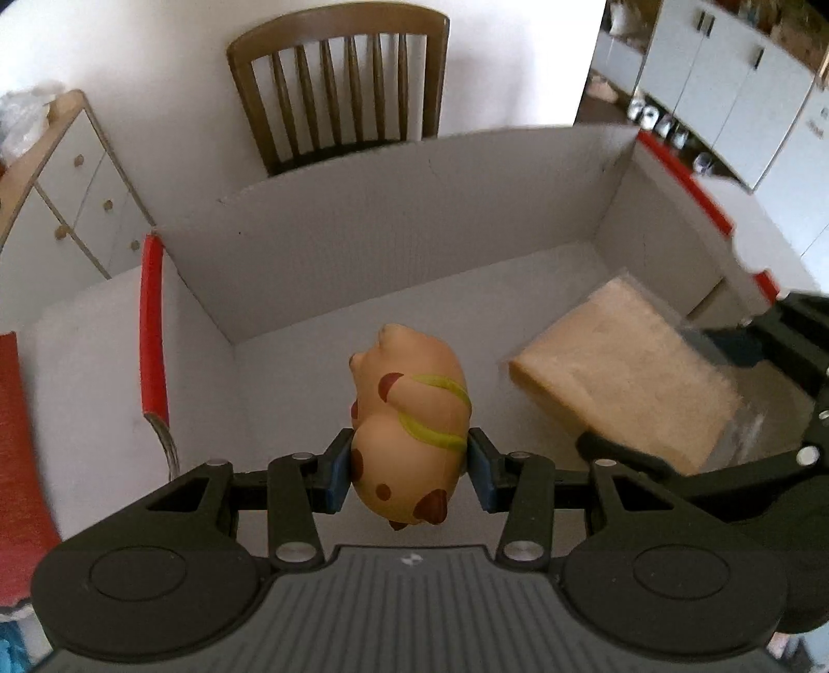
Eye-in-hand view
1. Estimate the physical length of the tan toy animal from the picture. [millimeters] Number only.
74
2. Ignore everything else; how wide is the tan toy animal in millimeters? Number only.
42
